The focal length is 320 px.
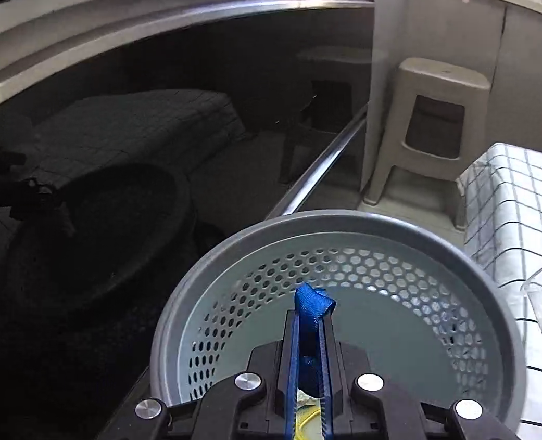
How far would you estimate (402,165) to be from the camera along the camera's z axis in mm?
911

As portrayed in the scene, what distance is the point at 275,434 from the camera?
0.062 metres

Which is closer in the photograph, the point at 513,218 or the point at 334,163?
the point at 513,218

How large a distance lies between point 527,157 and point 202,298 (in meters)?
0.535

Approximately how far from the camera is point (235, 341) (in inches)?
11.64

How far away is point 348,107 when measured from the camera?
59.2 centimetres

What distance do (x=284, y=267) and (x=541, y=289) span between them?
260 millimetres

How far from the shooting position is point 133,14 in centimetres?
16.2

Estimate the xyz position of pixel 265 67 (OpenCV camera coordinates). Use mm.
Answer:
(-9, -159, 306)

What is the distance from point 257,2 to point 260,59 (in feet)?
0.200

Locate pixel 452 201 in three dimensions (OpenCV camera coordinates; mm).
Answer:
(642, -76, 1004)

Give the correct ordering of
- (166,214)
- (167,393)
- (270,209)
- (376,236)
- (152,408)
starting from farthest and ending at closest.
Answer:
(270,209)
(376,236)
(166,214)
(167,393)
(152,408)

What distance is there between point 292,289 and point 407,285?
0.119m

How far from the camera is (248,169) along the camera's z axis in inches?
13.58

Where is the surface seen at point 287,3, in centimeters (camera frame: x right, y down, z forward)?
(1.1, -23.8, 29.1)

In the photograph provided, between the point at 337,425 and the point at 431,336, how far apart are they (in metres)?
0.264

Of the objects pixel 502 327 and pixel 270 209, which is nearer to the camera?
pixel 502 327

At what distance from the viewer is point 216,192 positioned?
0.308 m

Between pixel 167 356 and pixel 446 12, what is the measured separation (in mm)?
1226

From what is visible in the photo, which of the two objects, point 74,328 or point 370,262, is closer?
point 74,328

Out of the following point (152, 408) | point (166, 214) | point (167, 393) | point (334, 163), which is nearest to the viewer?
point (152, 408)

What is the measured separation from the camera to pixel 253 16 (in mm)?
258

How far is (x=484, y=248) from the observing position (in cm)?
32.6
